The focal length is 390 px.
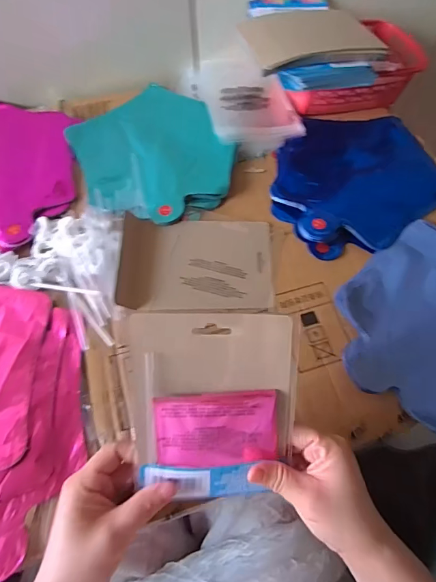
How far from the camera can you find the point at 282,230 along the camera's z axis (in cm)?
46.9

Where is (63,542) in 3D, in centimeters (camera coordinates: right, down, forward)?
(-10.5, 17.2, 28.8)

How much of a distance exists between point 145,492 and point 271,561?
0.235 m

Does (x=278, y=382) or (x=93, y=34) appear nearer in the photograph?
(x=278, y=382)

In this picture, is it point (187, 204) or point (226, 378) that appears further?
point (187, 204)

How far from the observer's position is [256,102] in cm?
58.0

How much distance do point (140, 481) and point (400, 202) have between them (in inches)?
17.45

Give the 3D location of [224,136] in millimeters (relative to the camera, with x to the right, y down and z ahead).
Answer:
(12, -221, 538)

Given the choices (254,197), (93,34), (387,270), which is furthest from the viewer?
(93,34)

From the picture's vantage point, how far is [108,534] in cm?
28.5

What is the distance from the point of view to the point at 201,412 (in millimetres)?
291

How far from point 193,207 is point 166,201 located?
3.4cm

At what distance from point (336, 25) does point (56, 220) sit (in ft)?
1.575

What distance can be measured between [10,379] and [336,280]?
0.353 meters

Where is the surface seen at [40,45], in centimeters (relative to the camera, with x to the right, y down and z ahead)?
(-25.2, -35.3, 55.4)

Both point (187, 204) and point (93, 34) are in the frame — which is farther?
point (93, 34)

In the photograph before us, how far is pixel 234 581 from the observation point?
17.24 inches

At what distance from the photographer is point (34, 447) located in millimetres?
369

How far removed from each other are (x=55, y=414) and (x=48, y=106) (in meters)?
0.475

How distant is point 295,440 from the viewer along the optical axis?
0.307 meters

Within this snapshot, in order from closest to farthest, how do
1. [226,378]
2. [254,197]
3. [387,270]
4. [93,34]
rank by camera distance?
[226,378] → [387,270] → [254,197] → [93,34]

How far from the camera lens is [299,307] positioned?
1.416 ft

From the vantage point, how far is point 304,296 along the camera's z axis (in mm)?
437
